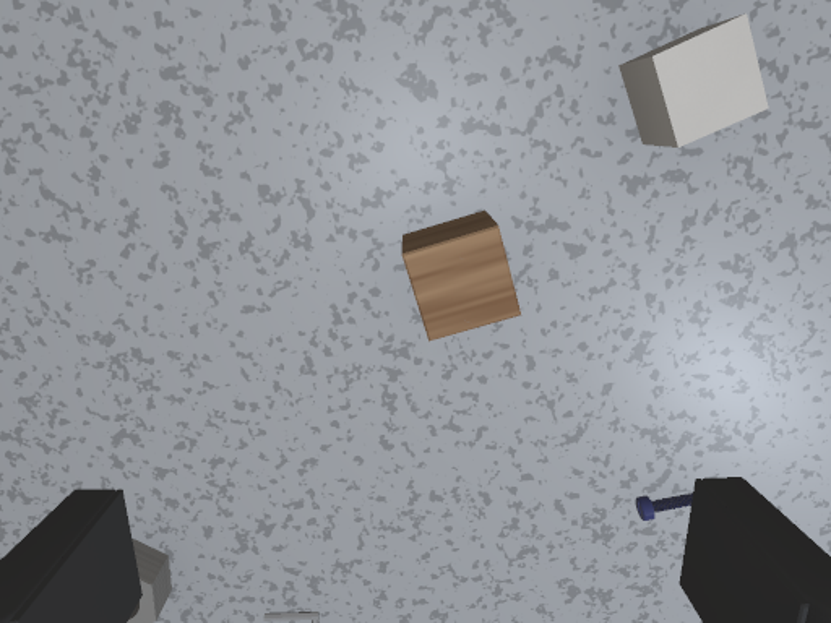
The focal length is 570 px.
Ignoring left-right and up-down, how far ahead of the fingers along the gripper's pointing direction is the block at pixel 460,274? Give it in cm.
11.6cm

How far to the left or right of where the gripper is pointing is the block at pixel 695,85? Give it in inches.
3.9in right

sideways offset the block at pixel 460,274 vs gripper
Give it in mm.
19mm right

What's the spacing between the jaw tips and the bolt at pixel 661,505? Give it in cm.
21.9cm

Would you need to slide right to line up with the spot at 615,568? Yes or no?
Yes

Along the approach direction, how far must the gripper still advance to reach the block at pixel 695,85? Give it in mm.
121mm

